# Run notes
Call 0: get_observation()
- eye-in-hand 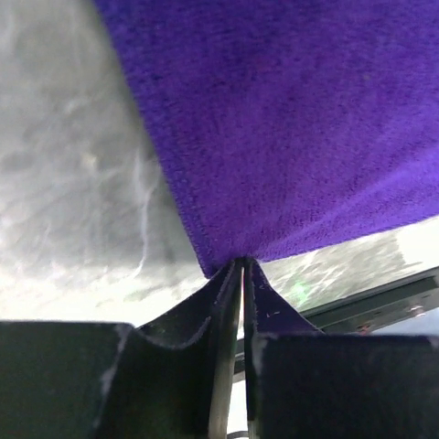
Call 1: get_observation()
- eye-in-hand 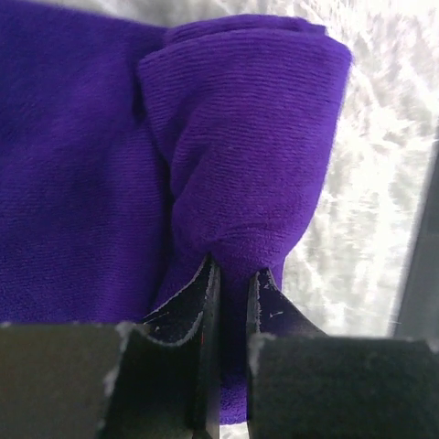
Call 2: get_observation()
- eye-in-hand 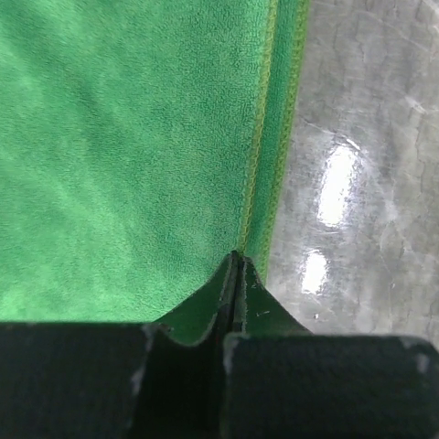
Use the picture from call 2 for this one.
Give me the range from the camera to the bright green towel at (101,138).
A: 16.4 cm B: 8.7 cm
A
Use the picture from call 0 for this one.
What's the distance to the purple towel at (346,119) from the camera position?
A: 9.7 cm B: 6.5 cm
A
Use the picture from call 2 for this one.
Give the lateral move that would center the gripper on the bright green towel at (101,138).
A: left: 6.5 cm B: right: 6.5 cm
A
